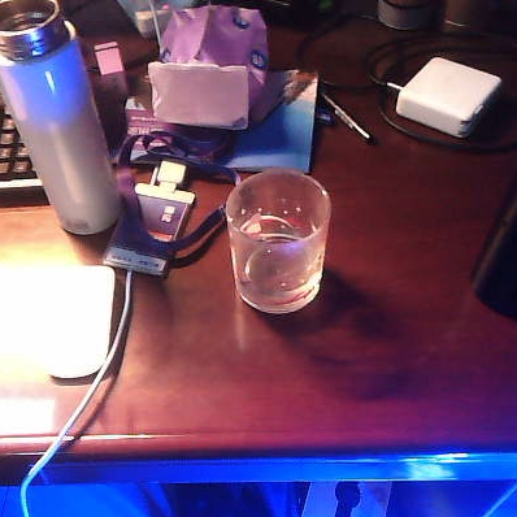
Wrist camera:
The cup sits 0.49 meters from the camera.
The camera sees the white power adapter at a depth of 0.60 meters.
The maximum extent of the cup is roughly 0.12 meters.
The estimated width of the white power adapter is 0.08 meters.
